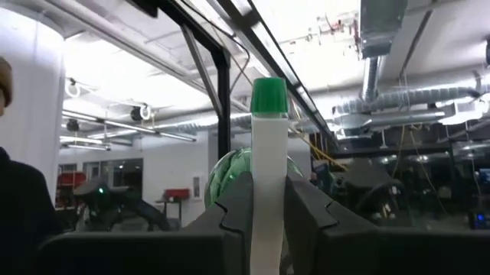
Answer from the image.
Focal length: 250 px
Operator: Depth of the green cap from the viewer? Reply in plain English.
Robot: Approximately 9.6 centimeters.
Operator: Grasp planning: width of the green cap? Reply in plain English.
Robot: Approximately 1.3 centimeters.
